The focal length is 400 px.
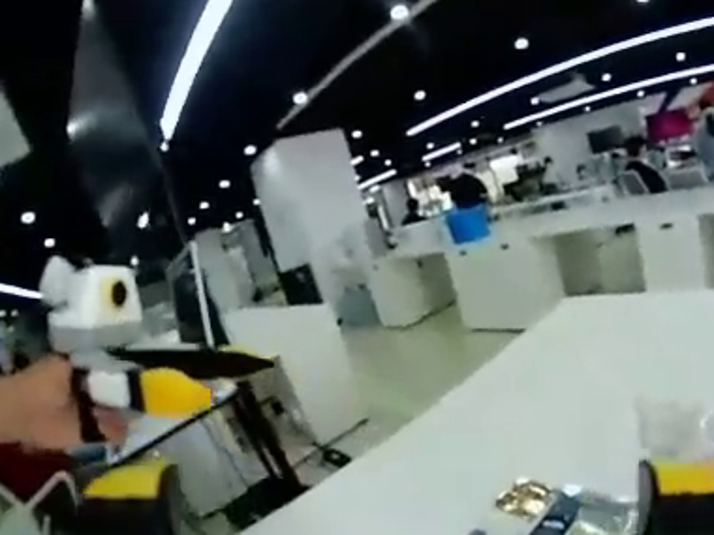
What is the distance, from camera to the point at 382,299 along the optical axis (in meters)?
3.90

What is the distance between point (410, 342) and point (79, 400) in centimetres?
323.9

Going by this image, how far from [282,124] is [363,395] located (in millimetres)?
3288

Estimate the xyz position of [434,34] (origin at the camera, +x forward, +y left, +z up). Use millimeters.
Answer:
(3325, -685, 2302)

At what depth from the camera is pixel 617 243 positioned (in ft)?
12.97

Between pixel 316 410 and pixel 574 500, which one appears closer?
pixel 574 500

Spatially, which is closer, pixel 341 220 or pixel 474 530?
pixel 474 530

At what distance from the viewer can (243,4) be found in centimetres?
227.5

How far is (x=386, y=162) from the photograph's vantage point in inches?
224.53

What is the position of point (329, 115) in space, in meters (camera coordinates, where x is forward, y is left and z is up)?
(4.736, 0.381, 1.927)

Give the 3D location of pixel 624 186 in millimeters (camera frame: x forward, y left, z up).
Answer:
(3416, -2794, 919)

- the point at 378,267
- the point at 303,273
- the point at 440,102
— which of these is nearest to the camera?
the point at 378,267

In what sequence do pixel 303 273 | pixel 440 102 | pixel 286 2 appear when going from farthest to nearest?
1. pixel 440 102
2. pixel 303 273
3. pixel 286 2

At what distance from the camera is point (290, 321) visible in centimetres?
218.7

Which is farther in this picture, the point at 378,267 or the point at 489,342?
the point at 378,267

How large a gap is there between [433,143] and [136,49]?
4.36 m

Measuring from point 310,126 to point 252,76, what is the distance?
1.64 m

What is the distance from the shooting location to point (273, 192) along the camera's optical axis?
14.736 ft

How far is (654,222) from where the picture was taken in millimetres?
1716

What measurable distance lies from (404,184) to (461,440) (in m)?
5.06

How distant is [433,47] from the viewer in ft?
11.73

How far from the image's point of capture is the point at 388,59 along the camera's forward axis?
145.22 inches

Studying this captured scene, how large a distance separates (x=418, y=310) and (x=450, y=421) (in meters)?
3.21
